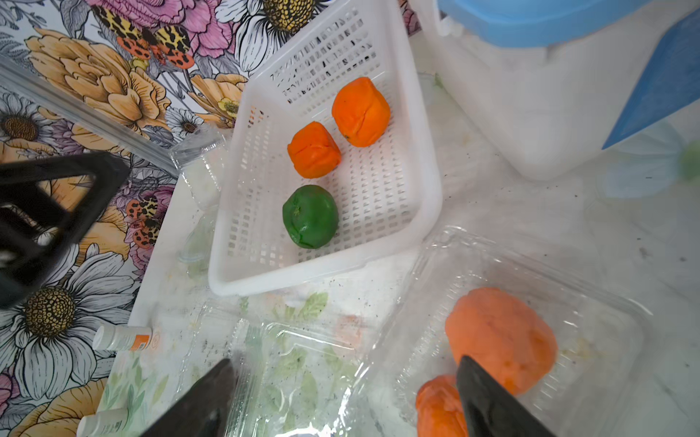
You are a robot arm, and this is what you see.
Question: how much further forward from fingertips to the white basket near [385, 188]
In cm, please. No need to be exact.
Answer: Around 24 cm

Question: Tell me the gap between the fingertips and the lid near [511, 23]. In cm, please. No need to be exact.
Answer: Around 14 cm

Question: Does the white basket near [385, 188] lie on the left-hand or right-hand side of the gripper?
Answer: Right

